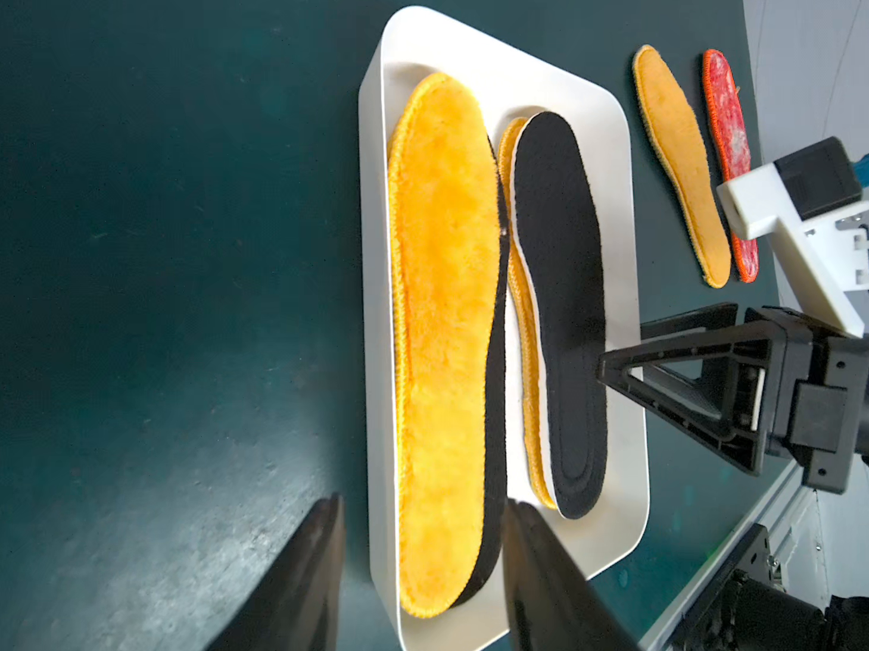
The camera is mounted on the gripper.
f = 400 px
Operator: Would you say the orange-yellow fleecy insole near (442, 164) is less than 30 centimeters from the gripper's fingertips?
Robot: yes
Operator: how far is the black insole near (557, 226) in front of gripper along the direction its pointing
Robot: ~6.9 inches
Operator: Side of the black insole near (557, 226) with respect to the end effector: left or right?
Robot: right
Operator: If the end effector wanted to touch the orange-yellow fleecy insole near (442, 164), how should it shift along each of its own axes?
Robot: right: 0.3 inches, up: 2.2 inches, forward: 5.3 inches
